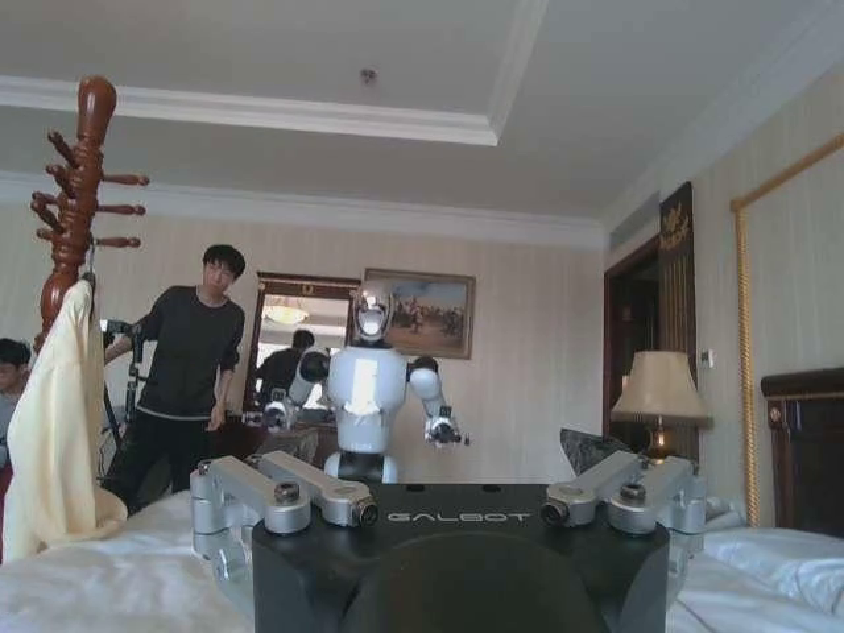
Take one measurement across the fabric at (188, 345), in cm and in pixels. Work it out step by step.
Real size: about 54.0 cm
Endpoints: (177, 416), (196, 296)
Apparent size = sqrt((196 - 177)^2 + (416 - 296)^2) = 121 px
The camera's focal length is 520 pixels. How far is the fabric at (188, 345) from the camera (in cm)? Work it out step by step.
Distance from the camera = focal length * real size / apparent size = 520 * 54.0 / 121 = 232.1 cm
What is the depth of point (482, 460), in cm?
358.4
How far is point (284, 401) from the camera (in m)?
1.762
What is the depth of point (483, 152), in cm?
304.3
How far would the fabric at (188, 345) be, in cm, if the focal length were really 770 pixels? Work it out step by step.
Distance from the camera = focal length * real size / apparent size = 770 * 54.0 / 121 = 343.6 cm
